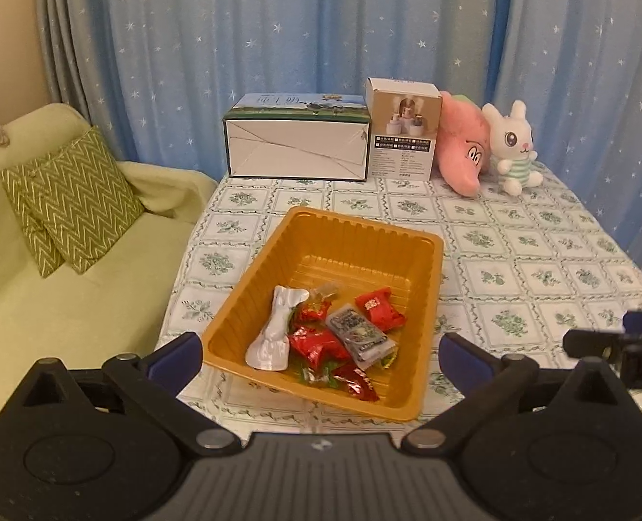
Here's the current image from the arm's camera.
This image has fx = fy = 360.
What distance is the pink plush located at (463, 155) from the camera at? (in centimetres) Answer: 66.1 centimetres
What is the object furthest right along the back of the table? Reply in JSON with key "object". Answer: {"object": "white rabbit plush"}
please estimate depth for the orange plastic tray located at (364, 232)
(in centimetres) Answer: 48.8 centimetres
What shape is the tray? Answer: Rectangular with rounded corners
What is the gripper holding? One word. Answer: Nothing
